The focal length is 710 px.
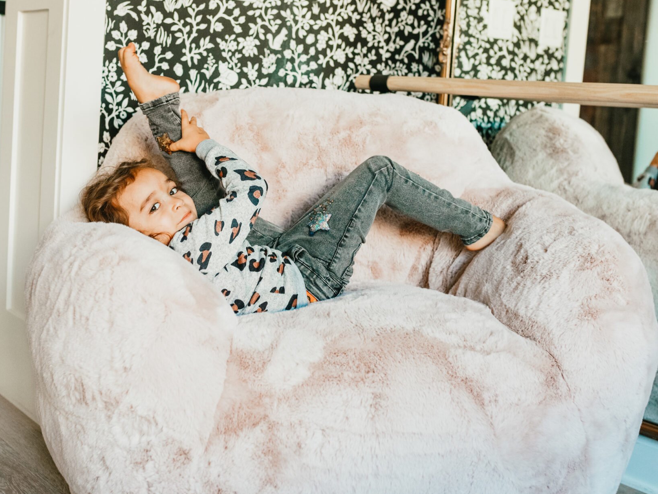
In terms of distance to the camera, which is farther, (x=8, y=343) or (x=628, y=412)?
(x=8, y=343)

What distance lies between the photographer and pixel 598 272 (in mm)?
1332

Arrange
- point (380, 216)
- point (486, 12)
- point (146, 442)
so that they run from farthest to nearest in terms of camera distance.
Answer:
point (486, 12) → point (380, 216) → point (146, 442)

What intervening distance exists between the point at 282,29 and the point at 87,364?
1385 millimetres

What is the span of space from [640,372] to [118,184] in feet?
3.61

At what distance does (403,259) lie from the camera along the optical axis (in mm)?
1794

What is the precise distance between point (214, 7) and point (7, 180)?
0.76 metres

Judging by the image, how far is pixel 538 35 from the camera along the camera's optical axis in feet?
7.85

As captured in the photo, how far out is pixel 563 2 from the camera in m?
2.25

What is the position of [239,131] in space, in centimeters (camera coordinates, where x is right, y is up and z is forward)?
(-22, 29, 175)

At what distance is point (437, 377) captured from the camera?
1.15m

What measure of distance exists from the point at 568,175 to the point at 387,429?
3.92 ft

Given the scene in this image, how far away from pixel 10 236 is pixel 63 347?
97 cm

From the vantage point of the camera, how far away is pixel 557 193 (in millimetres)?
2030

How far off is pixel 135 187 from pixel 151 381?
58cm

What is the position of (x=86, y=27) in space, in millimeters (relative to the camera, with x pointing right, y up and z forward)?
(-597, 539, 1748)

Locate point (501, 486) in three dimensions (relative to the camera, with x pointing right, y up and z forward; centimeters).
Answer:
(28, -39, 115)

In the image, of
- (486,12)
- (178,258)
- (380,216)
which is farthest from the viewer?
(486,12)

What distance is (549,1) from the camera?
2306mm

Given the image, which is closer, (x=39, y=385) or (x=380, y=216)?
(x=39, y=385)

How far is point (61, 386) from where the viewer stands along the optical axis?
1.14m

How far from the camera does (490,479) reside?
114 cm
